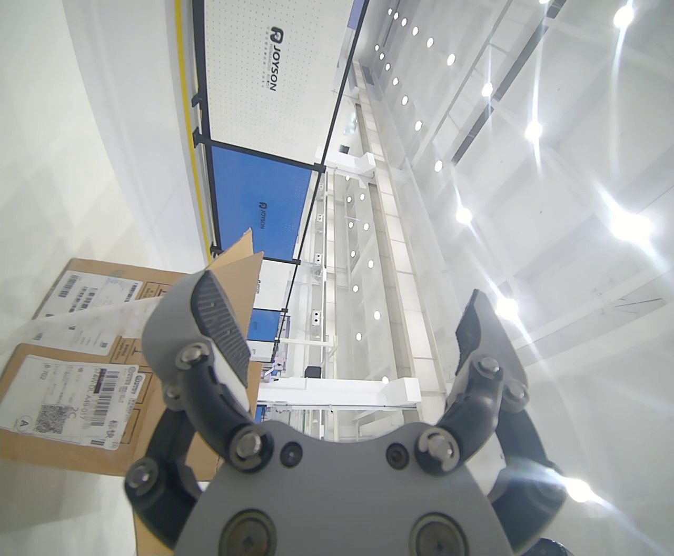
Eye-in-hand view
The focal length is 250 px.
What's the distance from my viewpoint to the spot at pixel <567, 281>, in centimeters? 359.5 centimeters
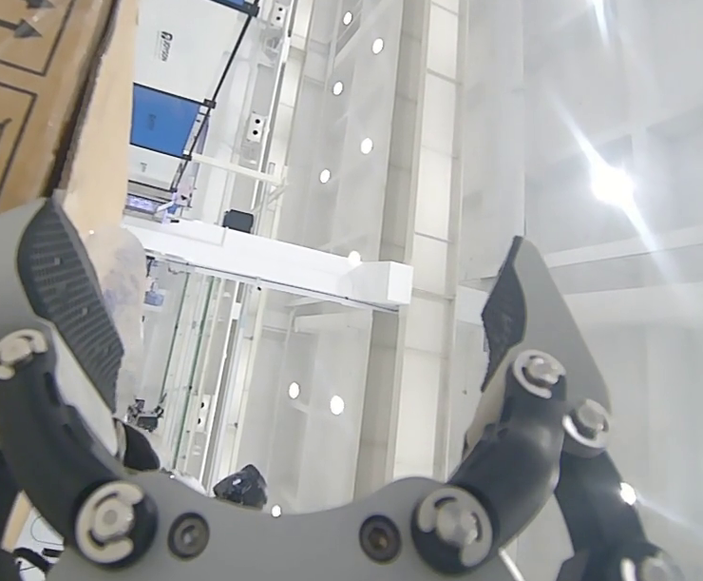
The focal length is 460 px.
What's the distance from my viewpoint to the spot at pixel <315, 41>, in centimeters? 679.8 centimeters
